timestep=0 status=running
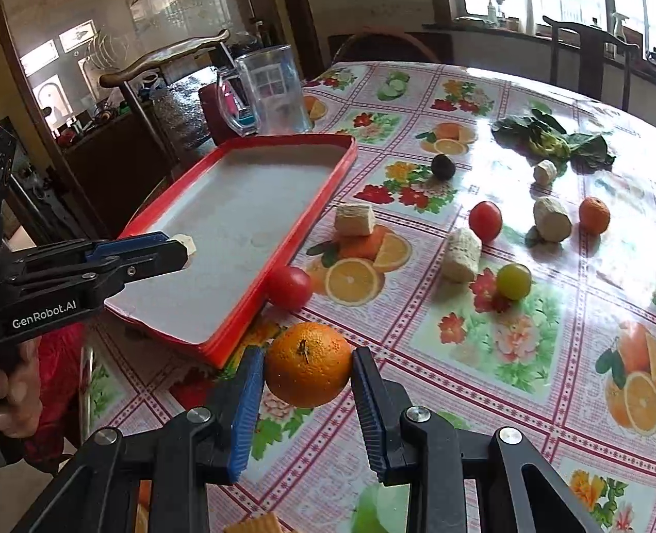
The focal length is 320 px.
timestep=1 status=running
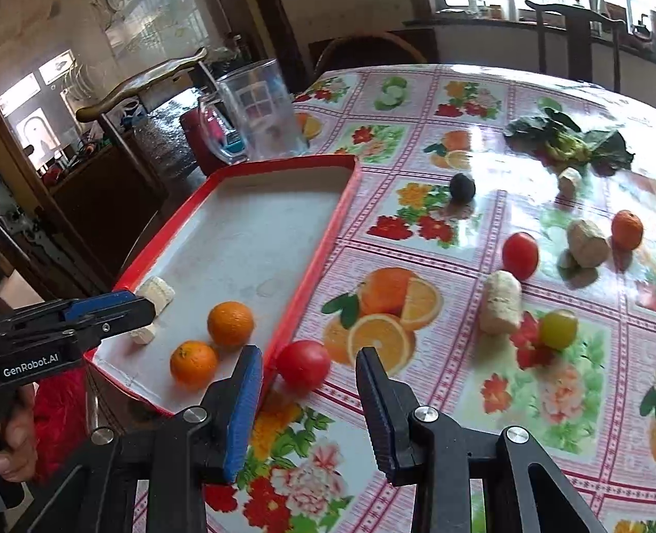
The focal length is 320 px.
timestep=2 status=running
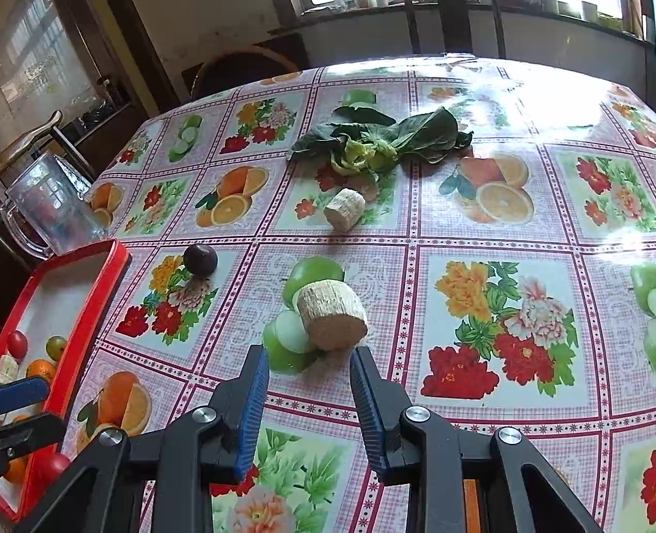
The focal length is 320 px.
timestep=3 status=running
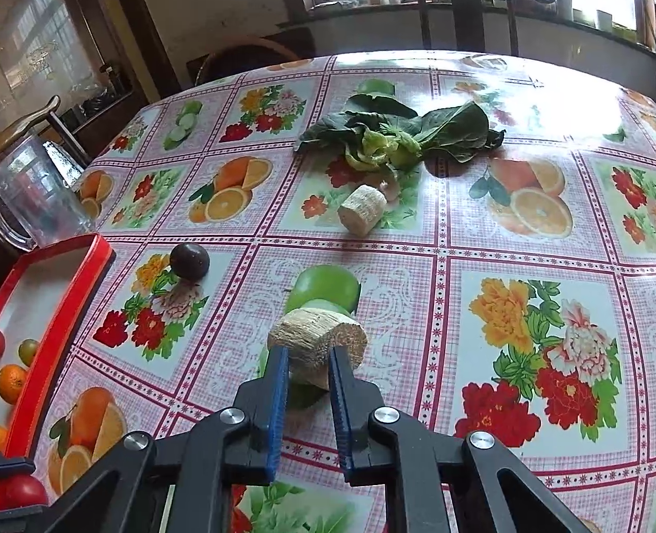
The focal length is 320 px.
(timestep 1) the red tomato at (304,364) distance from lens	17.9 cm.
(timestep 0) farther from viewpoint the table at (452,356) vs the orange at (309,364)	The table.
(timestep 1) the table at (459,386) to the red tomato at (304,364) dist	9.4 cm.
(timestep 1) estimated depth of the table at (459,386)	16.8 cm.
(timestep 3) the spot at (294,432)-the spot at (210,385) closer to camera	The spot at (294,432).
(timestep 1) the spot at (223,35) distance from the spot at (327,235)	169.8 cm.
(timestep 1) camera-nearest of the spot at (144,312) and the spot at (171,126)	The spot at (144,312).
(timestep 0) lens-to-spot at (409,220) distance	28.0 cm.
